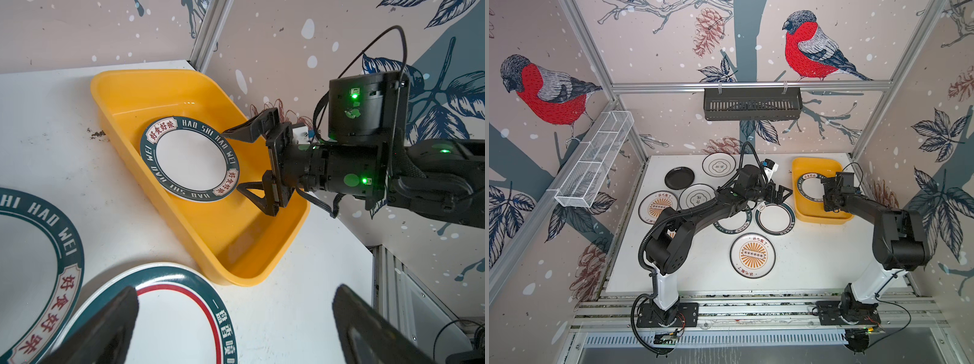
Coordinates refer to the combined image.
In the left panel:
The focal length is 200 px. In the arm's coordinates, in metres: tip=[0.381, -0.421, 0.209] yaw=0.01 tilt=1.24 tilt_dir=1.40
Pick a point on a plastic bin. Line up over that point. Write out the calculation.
Plastic bin: pixel (228, 240)
Going straight down, the gripper lands at: (149, 341)
Offset right in the picture ≈ 0.090 m
Offset up in the picture ≈ 0.127 m
Picture right, in the arm's axes = (cos(yaw), sin(yaw)) = (cos(0.01), sin(0.01)) = (1.000, 0.010)
Picture up, in the arm's axes = (-sin(yaw), cos(yaw)) = (-0.010, 1.000)
Move = offset right × picture right + offset up × picture up = 0.090 × (1.000, 0.010) + 0.127 × (-0.010, 1.000) = (0.089, 0.128) m
Goal = tip + move = (0.381, -0.421) + (0.089, 0.128) = (0.470, -0.293) m
Length of the move = √(0.089² + 0.128²) = 0.156 m
Already lined up (within 0.02 m)? 0.156 ≥ 0.02, so no
